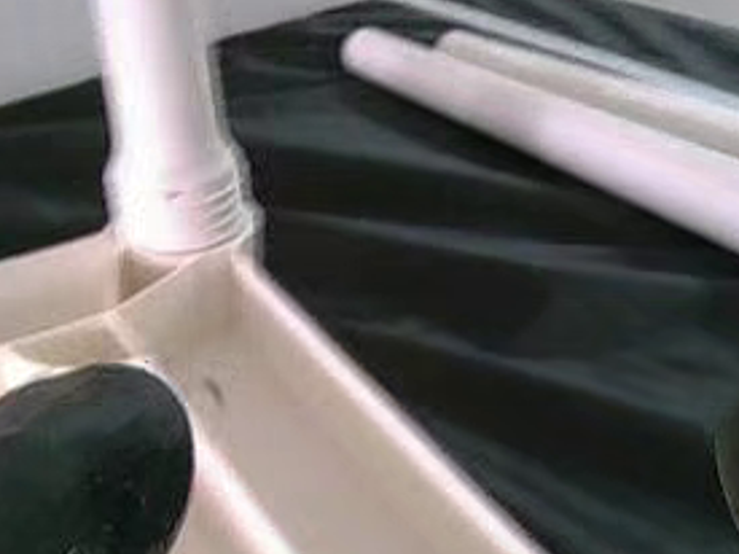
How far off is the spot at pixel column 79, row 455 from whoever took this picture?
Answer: 3.1 inches.
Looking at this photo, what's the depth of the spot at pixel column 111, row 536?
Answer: 3.1 inches.
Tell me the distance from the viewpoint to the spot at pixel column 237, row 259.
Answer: 13.0 inches.
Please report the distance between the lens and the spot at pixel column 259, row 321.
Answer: 12.7 inches.
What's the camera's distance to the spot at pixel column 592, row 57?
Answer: 21.9 inches.
